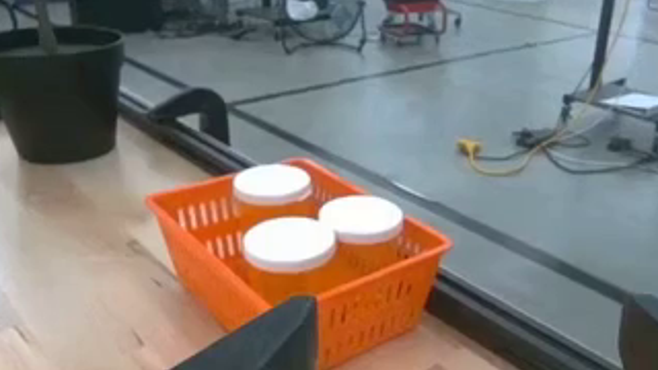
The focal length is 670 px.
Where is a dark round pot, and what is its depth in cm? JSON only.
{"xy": [56, 89], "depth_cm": 54.2}
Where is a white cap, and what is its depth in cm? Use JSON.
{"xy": [367, 220], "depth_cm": 35.6}
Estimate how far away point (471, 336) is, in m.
0.38
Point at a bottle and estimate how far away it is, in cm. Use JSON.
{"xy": [288, 243], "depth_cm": 33.0}
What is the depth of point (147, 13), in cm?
467.1
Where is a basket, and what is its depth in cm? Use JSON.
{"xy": [371, 311], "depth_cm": 34.1}
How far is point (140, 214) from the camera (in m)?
0.50
